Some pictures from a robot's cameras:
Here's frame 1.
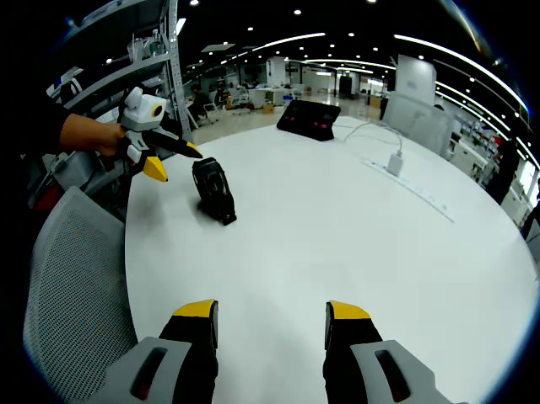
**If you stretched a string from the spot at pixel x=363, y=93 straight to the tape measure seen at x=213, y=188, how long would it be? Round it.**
20 feet

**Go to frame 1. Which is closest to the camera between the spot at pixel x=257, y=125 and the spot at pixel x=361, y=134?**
the spot at pixel x=361, y=134

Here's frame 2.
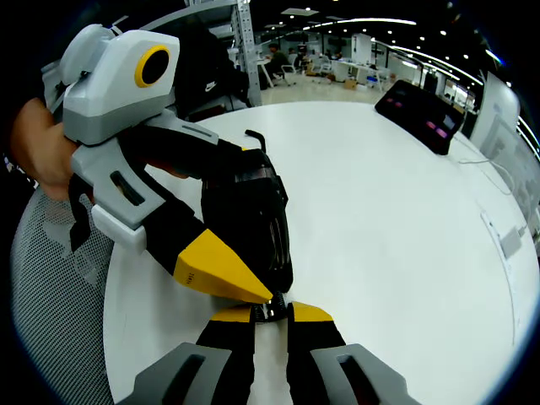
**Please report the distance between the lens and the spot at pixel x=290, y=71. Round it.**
11 feet

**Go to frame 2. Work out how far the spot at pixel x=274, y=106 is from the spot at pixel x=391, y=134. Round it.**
1 foot

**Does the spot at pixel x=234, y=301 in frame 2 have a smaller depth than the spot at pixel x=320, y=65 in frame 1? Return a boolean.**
true

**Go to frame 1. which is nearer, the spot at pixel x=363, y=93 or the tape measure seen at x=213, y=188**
the tape measure seen at x=213, y=188

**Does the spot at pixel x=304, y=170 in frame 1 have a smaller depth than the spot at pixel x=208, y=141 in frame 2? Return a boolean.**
false

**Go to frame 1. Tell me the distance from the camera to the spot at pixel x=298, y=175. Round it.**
1 foot

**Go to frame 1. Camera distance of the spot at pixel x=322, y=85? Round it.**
14 feet

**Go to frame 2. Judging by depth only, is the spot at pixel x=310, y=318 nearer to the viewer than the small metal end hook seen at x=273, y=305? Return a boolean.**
true

